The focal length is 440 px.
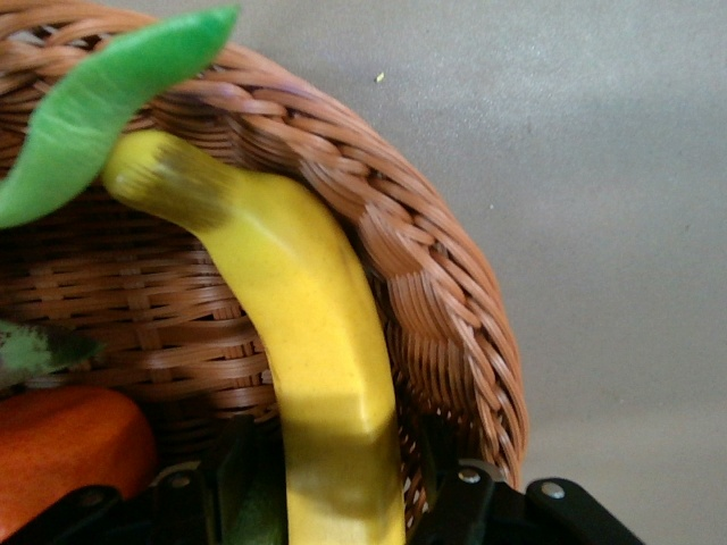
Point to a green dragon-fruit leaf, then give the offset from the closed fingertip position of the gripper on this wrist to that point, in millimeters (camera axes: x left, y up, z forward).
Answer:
(103,114), offset (37, 89, -84)

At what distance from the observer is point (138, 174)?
9.9 cm

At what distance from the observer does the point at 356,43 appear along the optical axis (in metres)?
0.16

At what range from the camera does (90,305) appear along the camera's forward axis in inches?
6.55

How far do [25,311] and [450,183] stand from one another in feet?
0.56

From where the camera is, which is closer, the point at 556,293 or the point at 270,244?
the point at 270,244

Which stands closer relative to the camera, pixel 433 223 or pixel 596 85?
pixel 433 223

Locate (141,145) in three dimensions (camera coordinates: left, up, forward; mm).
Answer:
(51, 29, 99)

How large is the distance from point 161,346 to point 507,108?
165 mm

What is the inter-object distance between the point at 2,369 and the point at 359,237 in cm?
13.6

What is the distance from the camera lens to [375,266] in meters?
0.14

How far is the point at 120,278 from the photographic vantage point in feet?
0.54

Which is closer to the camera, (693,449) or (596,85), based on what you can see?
(596,85)

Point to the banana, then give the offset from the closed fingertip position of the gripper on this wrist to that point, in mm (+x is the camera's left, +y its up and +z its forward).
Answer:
(308, 308), offset (5, 51, -44)

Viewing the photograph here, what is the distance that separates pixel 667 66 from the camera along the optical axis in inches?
6.65

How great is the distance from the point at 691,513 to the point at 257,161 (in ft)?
0.91

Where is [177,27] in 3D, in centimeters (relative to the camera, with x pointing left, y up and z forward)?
(3.1, 4.0, 7.0)

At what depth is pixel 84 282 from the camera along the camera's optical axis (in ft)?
0.54

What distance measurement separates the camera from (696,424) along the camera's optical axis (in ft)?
0.70
